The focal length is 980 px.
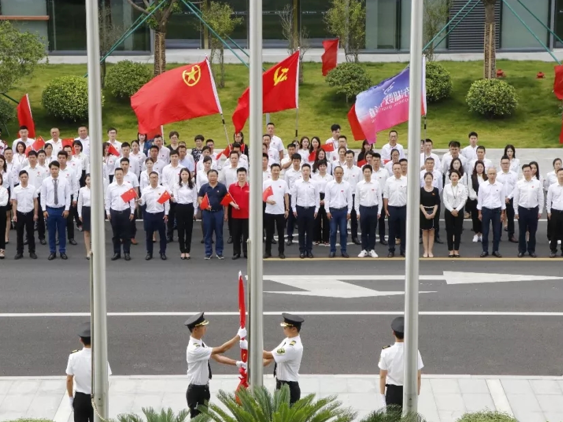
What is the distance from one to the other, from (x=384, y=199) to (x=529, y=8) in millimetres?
22324

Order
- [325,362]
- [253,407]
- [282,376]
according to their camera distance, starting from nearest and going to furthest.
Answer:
[253,407] < [282,376] < [325,362]

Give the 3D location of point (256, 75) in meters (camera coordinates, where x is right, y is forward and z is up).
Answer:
(-0.21, 8.33, 1.15)

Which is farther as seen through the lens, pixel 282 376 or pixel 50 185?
pixel 50 185

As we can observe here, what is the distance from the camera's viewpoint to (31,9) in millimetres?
36822

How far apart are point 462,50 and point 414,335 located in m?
30.4

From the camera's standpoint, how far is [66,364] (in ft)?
39.7

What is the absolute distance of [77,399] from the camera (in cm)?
940

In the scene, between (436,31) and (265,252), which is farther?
(436,31)

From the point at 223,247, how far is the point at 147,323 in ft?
15.0

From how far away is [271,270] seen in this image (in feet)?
54.2

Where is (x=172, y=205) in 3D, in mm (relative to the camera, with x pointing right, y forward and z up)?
(-2015, 18124, 101)

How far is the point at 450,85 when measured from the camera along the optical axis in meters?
31.9

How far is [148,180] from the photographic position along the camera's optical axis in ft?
58.6

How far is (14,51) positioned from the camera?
28892 millimetres

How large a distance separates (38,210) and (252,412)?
11.9m

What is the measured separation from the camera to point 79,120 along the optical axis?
102 ft

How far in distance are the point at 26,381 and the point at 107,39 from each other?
24.0 meters

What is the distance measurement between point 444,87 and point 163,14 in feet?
30.5

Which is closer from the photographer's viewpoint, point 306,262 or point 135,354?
point 135,354

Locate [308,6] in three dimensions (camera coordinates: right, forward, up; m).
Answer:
(1.04, 38.36, 7.97)

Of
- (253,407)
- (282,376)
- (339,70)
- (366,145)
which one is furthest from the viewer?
(339,70)

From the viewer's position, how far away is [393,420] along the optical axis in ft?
24.4
